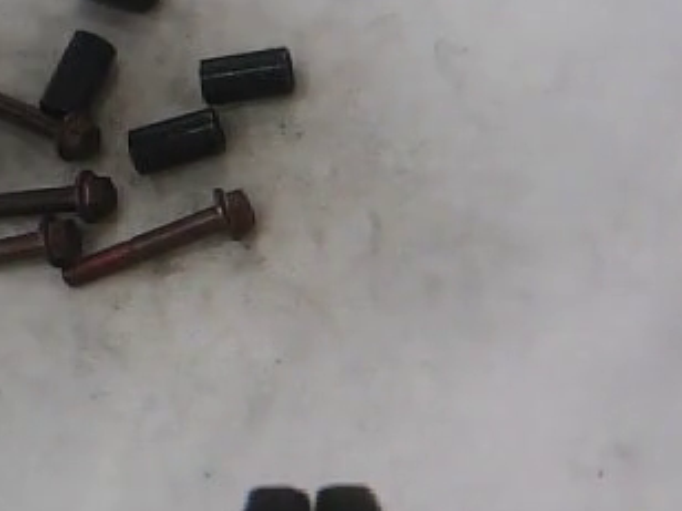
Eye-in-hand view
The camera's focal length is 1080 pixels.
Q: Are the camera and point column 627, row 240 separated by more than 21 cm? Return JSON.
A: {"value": true}
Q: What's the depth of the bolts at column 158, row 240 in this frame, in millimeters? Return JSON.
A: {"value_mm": 393}
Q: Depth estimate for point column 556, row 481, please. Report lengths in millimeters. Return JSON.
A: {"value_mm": 352}
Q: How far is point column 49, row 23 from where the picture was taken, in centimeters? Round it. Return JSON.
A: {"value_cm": 44}
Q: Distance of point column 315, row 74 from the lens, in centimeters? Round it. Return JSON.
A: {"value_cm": 42}
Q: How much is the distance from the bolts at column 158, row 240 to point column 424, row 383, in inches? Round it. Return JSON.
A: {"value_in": 4}
